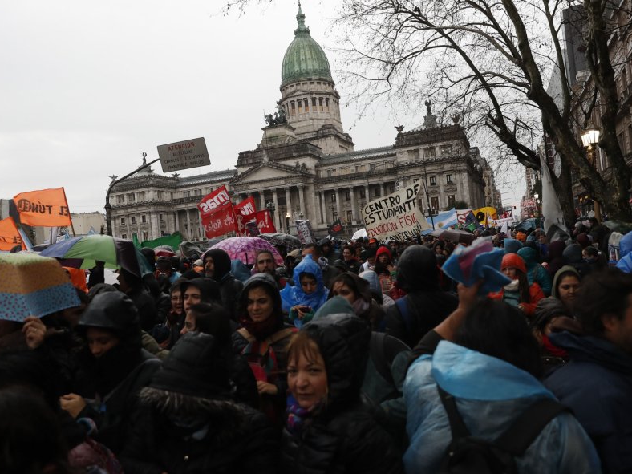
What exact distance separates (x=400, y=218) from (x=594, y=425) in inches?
473

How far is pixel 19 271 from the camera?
341 centimetres

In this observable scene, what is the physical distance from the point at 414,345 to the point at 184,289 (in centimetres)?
227

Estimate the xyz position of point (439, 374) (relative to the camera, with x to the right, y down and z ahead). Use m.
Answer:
(0.46, 0.51, 2.18)

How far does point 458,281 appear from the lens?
3.04 metres

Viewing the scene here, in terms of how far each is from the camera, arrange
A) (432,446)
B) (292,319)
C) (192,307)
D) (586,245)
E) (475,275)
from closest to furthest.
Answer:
(432,446), (475,275), (192,307), (292,319), (586,245)

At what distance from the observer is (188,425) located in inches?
100

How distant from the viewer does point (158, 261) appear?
9.74 meters

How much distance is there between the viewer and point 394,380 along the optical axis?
10.2ft

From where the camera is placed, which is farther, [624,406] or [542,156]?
[542,156]

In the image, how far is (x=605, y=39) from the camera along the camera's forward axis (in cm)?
1012

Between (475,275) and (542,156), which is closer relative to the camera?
(475,275)

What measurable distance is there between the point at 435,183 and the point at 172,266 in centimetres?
7173

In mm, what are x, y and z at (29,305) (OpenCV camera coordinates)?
(-1670, 402, 3353)

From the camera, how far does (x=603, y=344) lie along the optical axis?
2.37 m

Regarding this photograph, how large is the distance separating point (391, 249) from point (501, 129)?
4584 millimetres

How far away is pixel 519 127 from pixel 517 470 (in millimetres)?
18169

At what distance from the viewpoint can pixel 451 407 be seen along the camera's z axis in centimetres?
215

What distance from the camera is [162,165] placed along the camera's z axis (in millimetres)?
13507

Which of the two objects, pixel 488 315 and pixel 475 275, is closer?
pixel 488 315

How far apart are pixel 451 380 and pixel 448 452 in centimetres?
25

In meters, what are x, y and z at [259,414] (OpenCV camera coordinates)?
(-0.27, 0.84, 2.75)

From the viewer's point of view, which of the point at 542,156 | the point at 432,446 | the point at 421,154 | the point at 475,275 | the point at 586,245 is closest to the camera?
the point at 432,446
